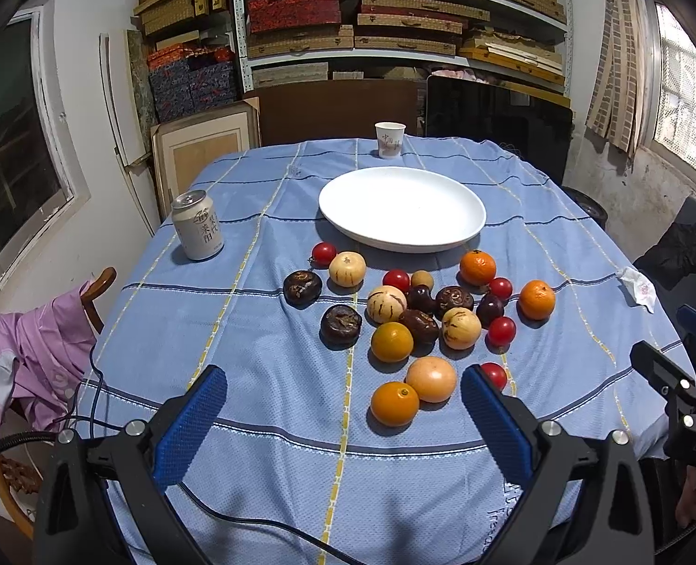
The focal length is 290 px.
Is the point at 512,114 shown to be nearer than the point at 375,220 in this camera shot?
No

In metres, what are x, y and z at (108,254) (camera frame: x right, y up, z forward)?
(-1.162, 0.143, 1.029)

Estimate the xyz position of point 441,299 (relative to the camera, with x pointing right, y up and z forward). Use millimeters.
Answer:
(99, -18, 292)

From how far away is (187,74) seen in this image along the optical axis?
1.09 meters

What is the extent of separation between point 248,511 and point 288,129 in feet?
4.97

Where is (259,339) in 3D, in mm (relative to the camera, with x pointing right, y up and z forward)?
(-90, -58, 278)

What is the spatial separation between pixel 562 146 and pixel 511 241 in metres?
1.62

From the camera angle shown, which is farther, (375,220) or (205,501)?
(375,220)

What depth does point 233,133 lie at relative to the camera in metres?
1.24

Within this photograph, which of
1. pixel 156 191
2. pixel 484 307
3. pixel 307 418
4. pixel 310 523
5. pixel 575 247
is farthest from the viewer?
pixel 156 191

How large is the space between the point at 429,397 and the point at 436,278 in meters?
0.17

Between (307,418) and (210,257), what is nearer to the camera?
(307,418)

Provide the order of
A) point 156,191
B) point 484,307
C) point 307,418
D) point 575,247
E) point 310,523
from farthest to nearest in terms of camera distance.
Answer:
point 156,191
point 575,247
point 484,307
point 307,418
point 310,523

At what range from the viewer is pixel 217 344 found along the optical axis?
0.27 metres

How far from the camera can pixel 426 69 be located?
1201mm

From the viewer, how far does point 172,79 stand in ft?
3.55

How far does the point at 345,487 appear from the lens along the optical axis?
0.567 ft

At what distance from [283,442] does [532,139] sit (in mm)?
1828

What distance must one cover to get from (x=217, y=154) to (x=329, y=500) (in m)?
1.55

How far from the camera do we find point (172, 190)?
134.4 cm

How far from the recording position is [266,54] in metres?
1.05

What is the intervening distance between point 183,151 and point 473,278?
1556 millimetres

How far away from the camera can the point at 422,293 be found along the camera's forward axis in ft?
0.95
